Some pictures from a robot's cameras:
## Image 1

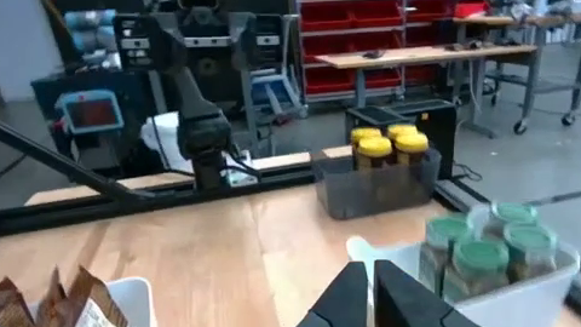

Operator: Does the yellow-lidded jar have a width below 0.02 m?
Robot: no
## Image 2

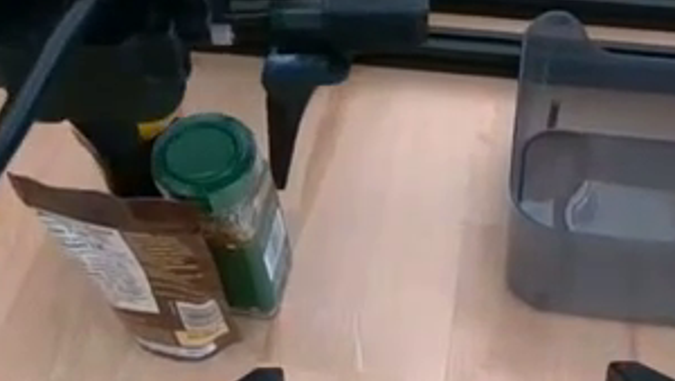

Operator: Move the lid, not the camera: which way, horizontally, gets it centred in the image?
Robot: right
